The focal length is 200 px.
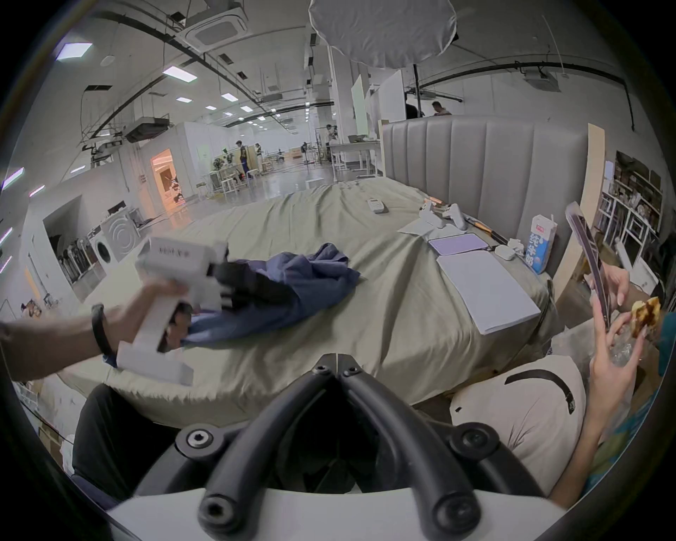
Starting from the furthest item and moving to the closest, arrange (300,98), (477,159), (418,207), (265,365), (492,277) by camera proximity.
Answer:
1. (300,98)
2. (418,207)
3. (477,159)
4. (492,277)
5. (265,365)

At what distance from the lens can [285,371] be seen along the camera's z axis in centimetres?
25.2

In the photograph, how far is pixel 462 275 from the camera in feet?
1.164

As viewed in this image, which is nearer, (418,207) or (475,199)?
(475,199)

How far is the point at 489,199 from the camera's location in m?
0.466

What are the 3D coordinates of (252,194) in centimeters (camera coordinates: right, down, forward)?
(-193.7, -173.4, 407.1)

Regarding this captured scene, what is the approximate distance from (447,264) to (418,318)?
173 mm

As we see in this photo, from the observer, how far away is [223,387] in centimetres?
23.0

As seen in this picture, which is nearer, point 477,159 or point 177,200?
point 477,159

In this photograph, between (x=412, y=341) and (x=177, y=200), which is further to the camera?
(x=177, y=200)

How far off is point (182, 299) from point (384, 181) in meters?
1.128

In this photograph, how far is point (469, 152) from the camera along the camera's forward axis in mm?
481

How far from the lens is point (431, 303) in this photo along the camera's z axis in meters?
0.318

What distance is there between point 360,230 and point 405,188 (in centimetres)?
48.8

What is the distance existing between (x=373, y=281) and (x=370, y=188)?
0.743 metres

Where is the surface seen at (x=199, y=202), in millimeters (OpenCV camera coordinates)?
(-4182, -2051, 4880)

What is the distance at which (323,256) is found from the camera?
44.0cm

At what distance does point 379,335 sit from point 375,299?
0.078 meters

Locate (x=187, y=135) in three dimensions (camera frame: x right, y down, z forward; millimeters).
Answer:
(-5230, -4700, 4555)

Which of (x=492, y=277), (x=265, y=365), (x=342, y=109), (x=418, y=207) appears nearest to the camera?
(x=265, y=365)

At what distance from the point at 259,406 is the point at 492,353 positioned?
39.5cm

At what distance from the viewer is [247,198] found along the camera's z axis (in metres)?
3.839

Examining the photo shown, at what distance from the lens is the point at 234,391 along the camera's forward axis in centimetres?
22.6
